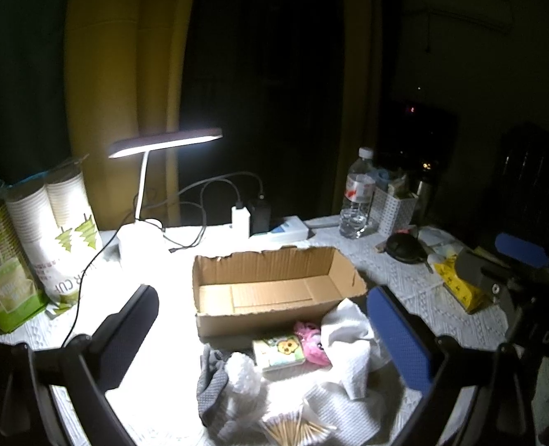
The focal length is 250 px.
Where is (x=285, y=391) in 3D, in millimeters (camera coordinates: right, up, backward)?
(17, -221, -278)

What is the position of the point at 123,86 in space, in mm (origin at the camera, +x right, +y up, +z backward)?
(-313, 285, -405)

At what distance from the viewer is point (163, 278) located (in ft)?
1.41

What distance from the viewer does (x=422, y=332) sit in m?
0.07

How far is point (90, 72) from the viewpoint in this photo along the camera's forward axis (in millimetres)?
336

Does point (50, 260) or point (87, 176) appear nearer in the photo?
point (50, 260)

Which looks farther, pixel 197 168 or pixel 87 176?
pixel 197 168

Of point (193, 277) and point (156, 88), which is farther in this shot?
point (156, 88)

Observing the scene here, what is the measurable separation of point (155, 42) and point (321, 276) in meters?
0.62

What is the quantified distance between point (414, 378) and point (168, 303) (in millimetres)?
395

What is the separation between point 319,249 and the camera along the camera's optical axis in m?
0.46

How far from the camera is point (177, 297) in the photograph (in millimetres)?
397

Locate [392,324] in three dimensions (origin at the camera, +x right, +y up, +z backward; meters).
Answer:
(0.048, -0.041, -0.089)

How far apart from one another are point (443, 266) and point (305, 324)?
353 mm

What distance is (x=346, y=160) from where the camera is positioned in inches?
44.38

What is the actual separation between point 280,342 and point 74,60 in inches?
25.13

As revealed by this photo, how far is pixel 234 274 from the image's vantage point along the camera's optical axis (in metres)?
0.43

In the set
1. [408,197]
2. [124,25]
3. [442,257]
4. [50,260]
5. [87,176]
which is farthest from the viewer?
[408,197]

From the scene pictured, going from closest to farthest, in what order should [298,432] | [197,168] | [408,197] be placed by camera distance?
[298,432] → [408,197] → [197,168]

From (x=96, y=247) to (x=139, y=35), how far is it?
0.47 m

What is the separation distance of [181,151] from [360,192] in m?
0.47

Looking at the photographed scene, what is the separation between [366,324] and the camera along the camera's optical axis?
1.032 ft

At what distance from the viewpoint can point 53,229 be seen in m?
0.27
